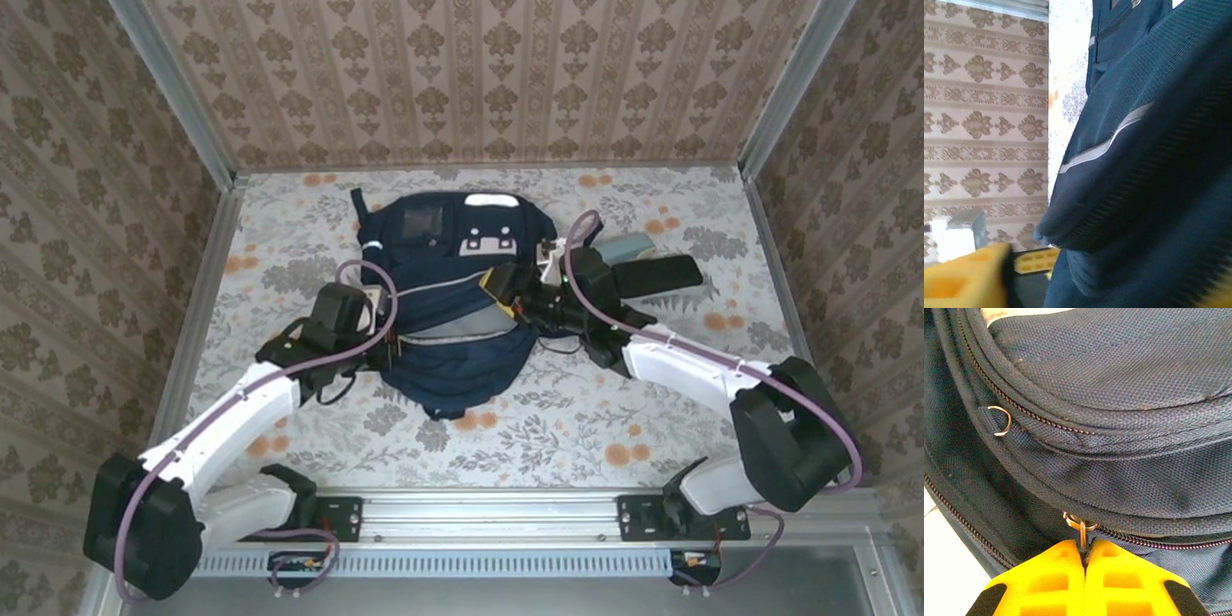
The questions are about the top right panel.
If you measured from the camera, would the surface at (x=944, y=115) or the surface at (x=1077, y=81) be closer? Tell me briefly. The surface at (x=1077, y=81) is closer.
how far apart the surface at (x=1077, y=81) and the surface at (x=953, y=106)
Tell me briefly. ~32.6 centimeters
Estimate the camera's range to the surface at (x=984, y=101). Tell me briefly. About 68.1 centimeters.
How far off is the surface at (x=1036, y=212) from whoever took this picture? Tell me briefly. I'd say 72.5 centimeters.
